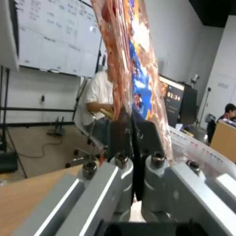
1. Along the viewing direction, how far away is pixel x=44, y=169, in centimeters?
214 centimeters
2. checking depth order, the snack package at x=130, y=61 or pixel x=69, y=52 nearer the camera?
the snack package at x=130, y=61
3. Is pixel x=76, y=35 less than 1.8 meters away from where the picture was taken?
no
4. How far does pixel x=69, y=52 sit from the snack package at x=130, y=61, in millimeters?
3093 millimeters
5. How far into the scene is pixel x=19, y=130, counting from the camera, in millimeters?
2699 millimeters
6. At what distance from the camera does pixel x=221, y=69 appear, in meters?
5.22 meters
